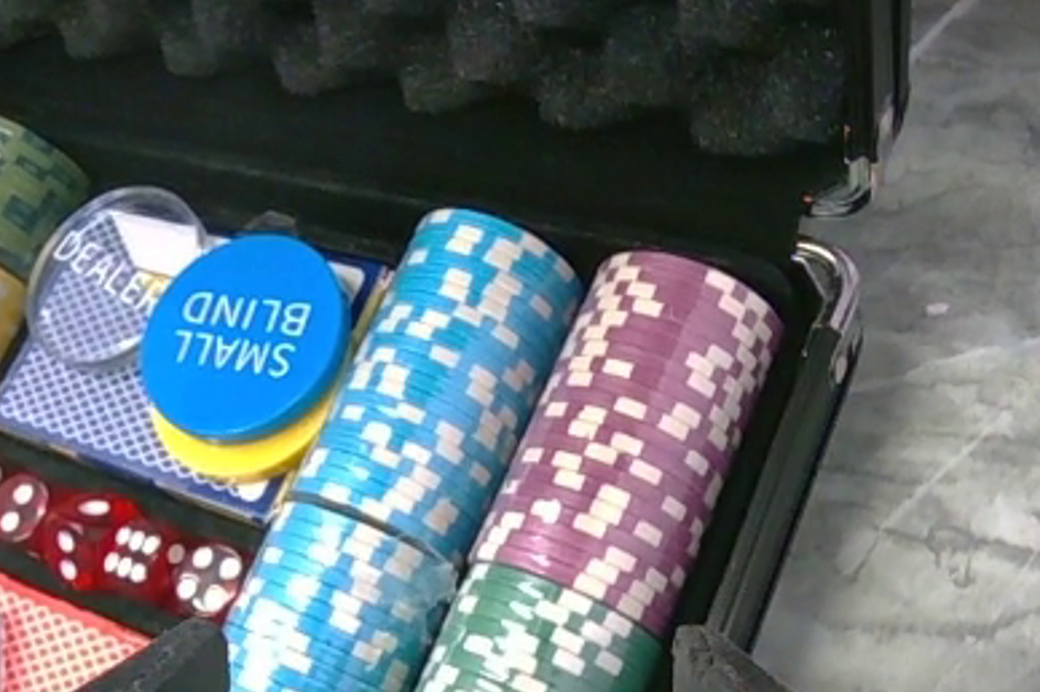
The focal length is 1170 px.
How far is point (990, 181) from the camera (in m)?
0.258
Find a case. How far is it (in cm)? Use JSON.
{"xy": [253, 105], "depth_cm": 27.9}
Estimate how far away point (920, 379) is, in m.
0.246
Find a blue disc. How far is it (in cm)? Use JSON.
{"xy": [253, 320], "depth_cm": 25.8}
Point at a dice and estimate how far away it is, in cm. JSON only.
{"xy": [205, 588], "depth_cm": 25.2}
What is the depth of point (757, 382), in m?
0.222
